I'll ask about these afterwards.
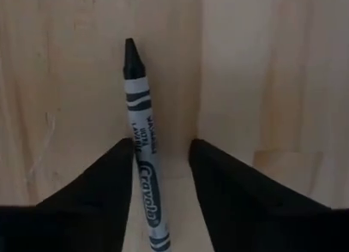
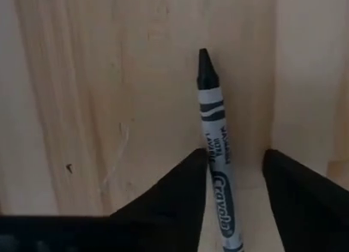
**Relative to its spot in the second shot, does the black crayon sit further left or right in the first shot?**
left

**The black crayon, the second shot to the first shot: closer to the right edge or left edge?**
left edge

